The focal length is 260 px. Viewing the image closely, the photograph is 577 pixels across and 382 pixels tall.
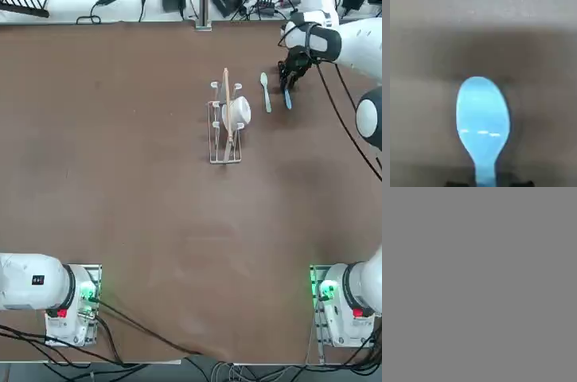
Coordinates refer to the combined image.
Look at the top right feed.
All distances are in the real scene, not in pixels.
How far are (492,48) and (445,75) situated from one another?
0.106ft

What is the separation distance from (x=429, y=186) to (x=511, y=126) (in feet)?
0.237

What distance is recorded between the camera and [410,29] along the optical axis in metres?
0.156

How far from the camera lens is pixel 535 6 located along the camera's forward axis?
144mm

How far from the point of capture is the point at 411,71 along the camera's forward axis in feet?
0.530

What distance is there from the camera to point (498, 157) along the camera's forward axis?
0.543ft

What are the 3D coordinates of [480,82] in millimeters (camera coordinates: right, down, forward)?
(-1, -6, 150)

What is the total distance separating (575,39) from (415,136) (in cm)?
11.5

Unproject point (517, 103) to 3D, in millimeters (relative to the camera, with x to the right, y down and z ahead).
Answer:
(21, 6, 157)

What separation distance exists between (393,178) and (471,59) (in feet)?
0.324

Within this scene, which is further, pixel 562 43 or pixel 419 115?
pixel 419 115

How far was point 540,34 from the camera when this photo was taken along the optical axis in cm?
14.7

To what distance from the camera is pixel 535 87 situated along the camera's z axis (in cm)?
15.3

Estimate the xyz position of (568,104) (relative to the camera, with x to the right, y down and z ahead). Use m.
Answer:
(0.051, 0.007, 0.153)

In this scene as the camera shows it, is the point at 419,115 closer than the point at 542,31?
No

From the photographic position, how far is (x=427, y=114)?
0.166 meters

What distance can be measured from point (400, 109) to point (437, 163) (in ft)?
0.138

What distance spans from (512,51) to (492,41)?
1.3cm

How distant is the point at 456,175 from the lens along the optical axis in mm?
172

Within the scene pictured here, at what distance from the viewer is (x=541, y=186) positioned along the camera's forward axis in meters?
0.166
